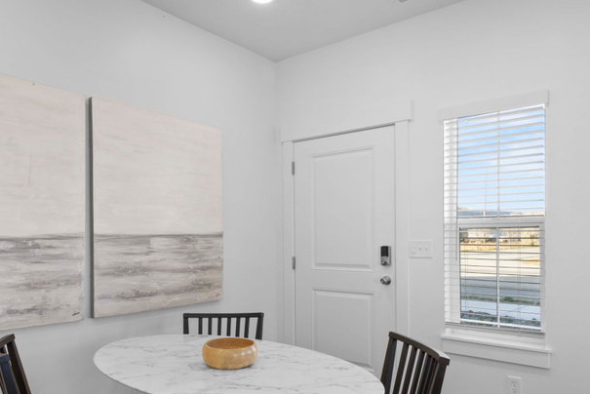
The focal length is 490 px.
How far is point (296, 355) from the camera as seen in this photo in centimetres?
209

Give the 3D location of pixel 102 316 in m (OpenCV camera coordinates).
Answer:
(-1.09, 0.68, 2.66)

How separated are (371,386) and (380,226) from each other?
1.94 meters

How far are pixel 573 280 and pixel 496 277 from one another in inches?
16.1

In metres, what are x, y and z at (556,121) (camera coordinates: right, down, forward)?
(1.47, -0.41, 2.89)

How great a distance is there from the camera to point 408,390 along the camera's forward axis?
193 cm

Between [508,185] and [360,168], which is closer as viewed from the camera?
[508,185]

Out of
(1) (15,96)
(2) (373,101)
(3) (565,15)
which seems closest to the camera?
(1) (15,96)

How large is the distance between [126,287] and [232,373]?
1.26 metres

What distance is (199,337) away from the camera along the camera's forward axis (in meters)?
2.39

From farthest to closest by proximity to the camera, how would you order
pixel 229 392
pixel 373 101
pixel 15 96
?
pixel 373 101 → pixel 15 96 → pixel 229 392

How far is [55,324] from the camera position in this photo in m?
2.47

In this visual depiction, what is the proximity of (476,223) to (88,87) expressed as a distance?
245 cm

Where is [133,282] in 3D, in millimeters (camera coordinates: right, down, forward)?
(-968, 512, 2827)

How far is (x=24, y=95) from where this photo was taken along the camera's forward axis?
2436 millimetres

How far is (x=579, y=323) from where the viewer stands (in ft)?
8.88

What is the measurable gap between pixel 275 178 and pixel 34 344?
2260 mm

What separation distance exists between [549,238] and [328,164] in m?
1.63

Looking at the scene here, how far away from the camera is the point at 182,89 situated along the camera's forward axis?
3346mm

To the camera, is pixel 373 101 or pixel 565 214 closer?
pixel 565 214

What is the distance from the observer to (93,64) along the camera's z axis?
9.22ft

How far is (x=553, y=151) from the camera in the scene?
2.88 m

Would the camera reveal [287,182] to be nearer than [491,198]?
No
